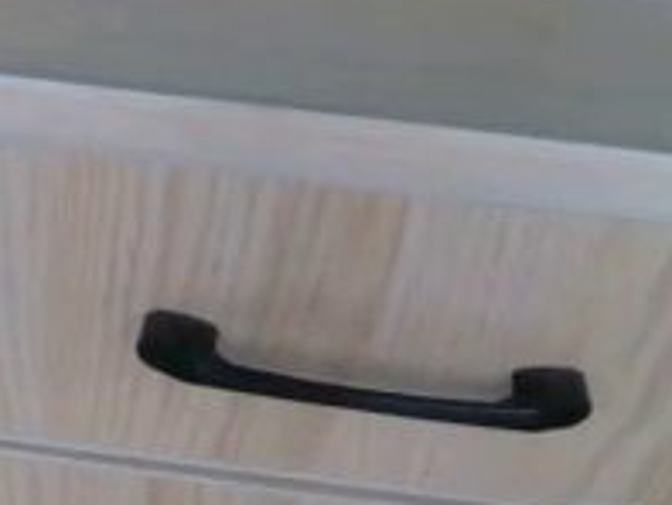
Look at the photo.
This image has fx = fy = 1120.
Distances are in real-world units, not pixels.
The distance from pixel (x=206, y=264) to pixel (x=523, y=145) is 8.4 cm.
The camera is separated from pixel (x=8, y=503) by 36.6 cm.
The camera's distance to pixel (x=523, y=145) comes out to 26.3 cm.
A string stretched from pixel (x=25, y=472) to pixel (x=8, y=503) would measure 2.1 cm.
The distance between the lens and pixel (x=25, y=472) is 35.3 cm.
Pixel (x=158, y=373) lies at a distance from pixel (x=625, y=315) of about 12.7 cm.
